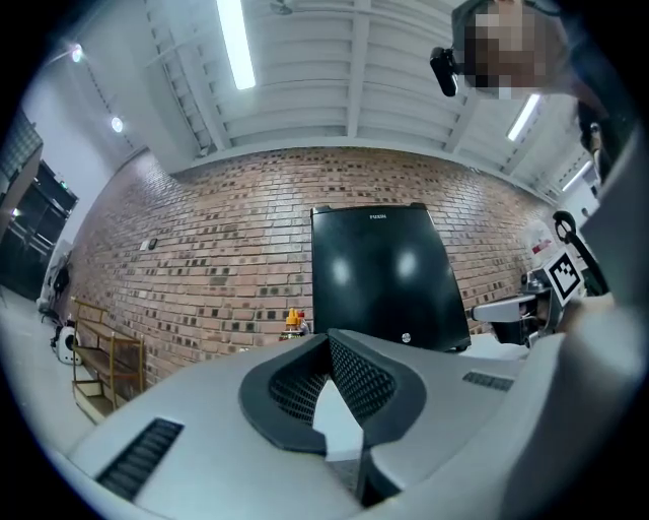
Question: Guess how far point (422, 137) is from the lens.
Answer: 155.3 centimetres.

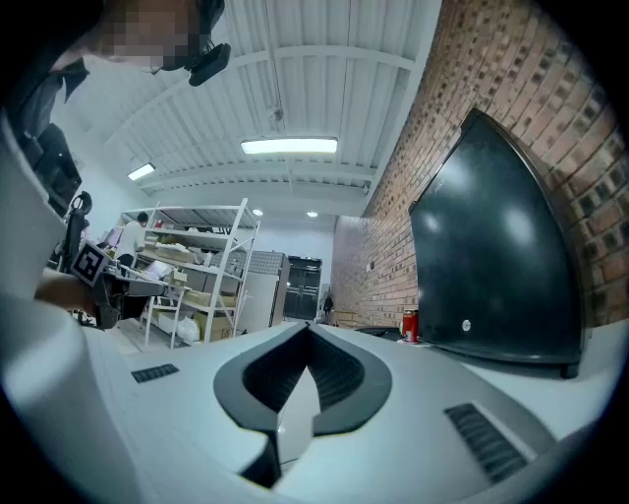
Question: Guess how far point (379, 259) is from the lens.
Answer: 162.7 centimetres.

